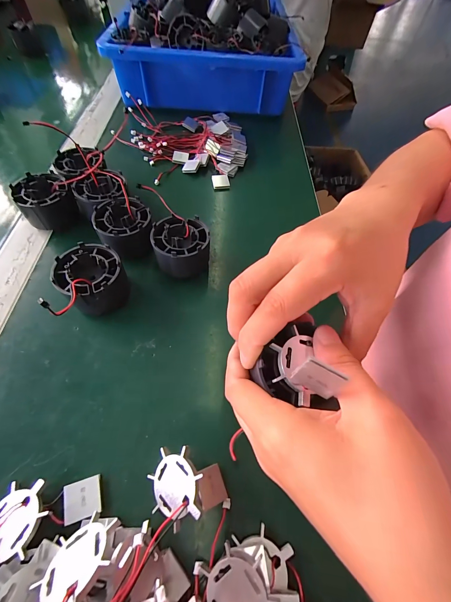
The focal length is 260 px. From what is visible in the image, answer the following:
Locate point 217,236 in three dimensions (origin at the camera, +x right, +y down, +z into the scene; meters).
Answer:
(-0.008, -0.071, 0.292)

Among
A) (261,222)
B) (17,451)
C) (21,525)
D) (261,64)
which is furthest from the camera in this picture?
(261,64)

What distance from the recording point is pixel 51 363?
0.684 ft

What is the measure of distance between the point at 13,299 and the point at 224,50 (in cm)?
40.8

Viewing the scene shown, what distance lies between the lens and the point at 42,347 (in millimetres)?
215

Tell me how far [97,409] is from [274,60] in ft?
1.55

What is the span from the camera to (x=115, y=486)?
0.17 m

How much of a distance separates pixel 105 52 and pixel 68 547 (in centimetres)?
51.9

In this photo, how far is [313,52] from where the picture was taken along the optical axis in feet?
3.27

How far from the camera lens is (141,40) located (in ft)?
1.20

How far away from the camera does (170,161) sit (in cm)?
35.5

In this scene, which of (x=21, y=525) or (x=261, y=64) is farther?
(x=261, y=64)

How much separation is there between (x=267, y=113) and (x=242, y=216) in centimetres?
24.0

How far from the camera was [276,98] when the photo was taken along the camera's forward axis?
0.41 metres

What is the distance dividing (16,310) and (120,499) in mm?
176

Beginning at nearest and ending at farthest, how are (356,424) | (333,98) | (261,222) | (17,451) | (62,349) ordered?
(356,424), (17,451), (62,349), (261,222), (333,98)

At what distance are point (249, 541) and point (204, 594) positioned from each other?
0.03 metres

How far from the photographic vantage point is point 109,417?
192mm

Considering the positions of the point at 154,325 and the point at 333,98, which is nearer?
the point at 154,325

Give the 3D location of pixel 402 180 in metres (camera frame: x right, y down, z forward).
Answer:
(0.139, -0.094, 0.208)

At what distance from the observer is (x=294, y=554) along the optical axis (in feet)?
0.51

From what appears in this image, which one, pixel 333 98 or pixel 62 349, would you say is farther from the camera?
pixel 333 98

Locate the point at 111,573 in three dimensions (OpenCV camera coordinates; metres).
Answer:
(-0.055, 0.132, 0.128)
